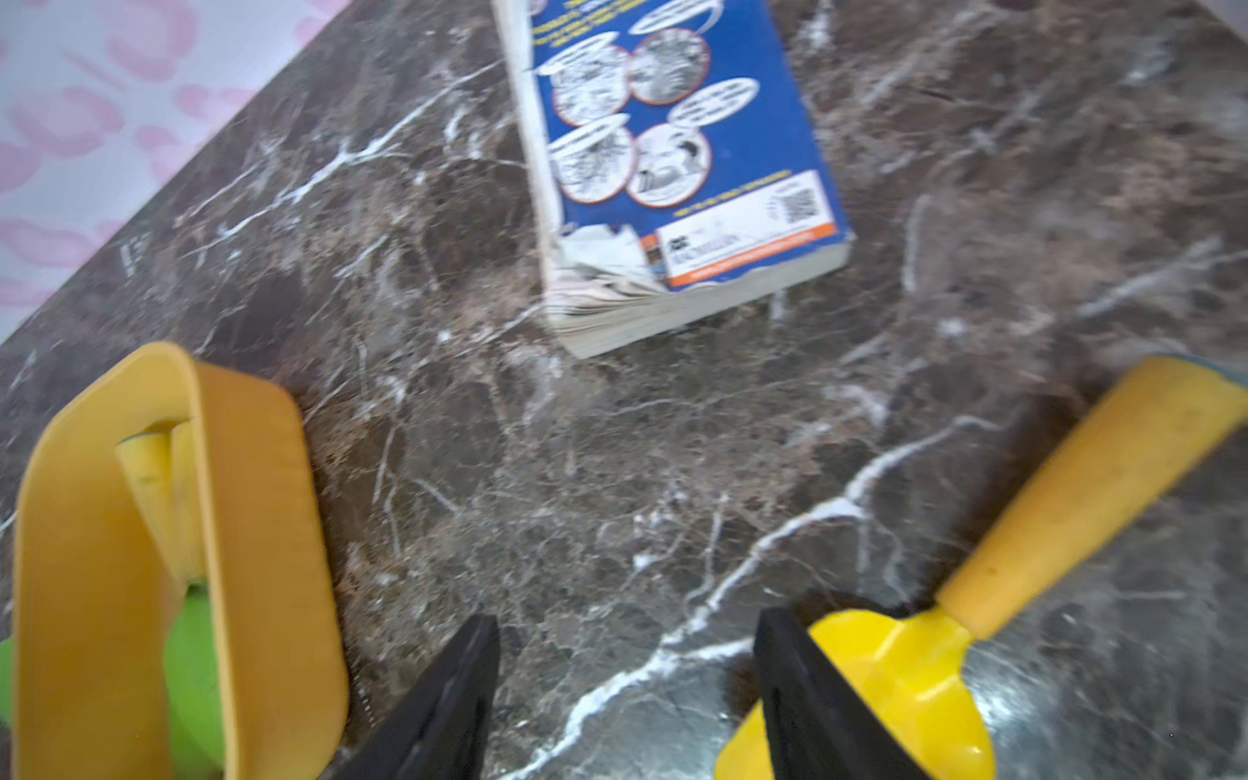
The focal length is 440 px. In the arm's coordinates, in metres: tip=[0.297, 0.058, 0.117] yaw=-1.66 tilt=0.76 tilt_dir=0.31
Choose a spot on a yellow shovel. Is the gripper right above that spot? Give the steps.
Yellow shovel: pixel (899, 673)
Where the gripper would land: (704, 570)
Offset right in the picture ≈ 0.071 m
Offset up in the picture ≈ -0.029 m
Picture right, in the arm's axes = (cos(yaw), sin(yaw)) = (cos(-1.66), sin(-1.66)) = (-0.089, -0.996)
Picture up, in the arm's axes = (-sin(yaw), cos(yaw)) = (0.996, -0.089)
Move = offset right * picture right + offset up * picture up = 0.071 * (-0.089, -0.996) + (-0.029) * (0.996, -0.089) = (-0.035, -0.068) m
New position = tip + move = (0.297, 0.058) + (-0.035, -0.068) = (0.262, -0.010) m
Distance to move = sqrt((-0.035)^2 + (-0.068)^2) = 0.076 m
Lined up (within 0.02 m)? 0.076 >= 0.02, so no
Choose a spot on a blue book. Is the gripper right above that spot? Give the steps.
Blue book: pixel (686, 204)
Where the gripper would land: (704, 570)
Offset right in the picture ≈ 0.003 m
Offset up in the picture ≈ 0.146 m
Picture right, in the arm's axes = (cos(yaw), sin(yaw)) = (cos(-1.66), sin(-1.66)) = (-0.089, -0.996)
Picture up, in the arm's axes = (-sin(yaw), cos(yaw)) = (0.996, -0.089)
Move = offset right * picture right + offset up * picture up = 0.003 * (-0.089, -0.996) + 0.146 * (0.996, -0.089) = (0.145, -0.016) m
New position = tip + move = (0.297, 0.058) + (0.145, -0.016) = (0.442, 0.042) m
Distance to move = sqrt(0.145^2 + (-0.016)^2) = 0.146 m
Lined up (within 0.02 m)? 0.146 >= 0.02, so no
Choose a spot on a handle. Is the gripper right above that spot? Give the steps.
Handle: pixel (1037, 543)
Where the gripper would land: (704, 570)
Offset right in the picture ≈ 0.113 m
Offset up in the picture ≈ 0.016 m
Picture right, in the arm's axes = (cos(yaw), sin(yaw)) = (cos(-1.66), sin(-1.66)) = (-0.089, -0.996)
Picture up, in the arm's axes = (-sin(yaw), cos(yaw)) = (0.996, -0.089)
Move = offset right * picture right + offset up * picture up = 0.113 * (-0.089, -0.996) + 0.016 * (0.996, -0.089) = (0.006, -0.114) m
New position = tip + move = (0.297, 0.058) + (0.006, -0.114) = (0.303, -0.056) m
Distance to move = sqrt(0.006^2 + (-0.114)^2) = 0.114 m
Lined up (within 0.02 m)? 0.114 >= 0.02, so no
